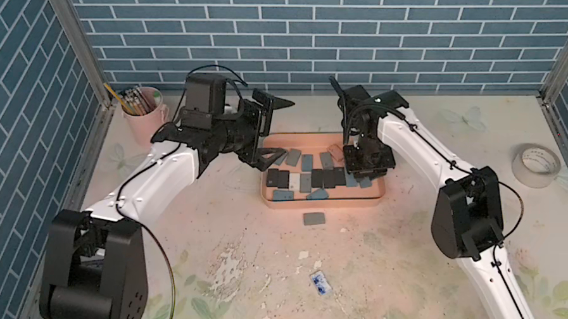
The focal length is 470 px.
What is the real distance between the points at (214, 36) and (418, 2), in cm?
49.1
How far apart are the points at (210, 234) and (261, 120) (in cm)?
32.1
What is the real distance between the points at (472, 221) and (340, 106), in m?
0.342
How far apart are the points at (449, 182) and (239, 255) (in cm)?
46.7
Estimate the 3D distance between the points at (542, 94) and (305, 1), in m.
0.705
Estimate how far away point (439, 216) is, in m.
0.688
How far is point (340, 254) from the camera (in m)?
0.953
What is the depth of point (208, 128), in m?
0.719
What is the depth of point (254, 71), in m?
1.218
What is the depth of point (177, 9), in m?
1.074
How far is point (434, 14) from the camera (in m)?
1.084
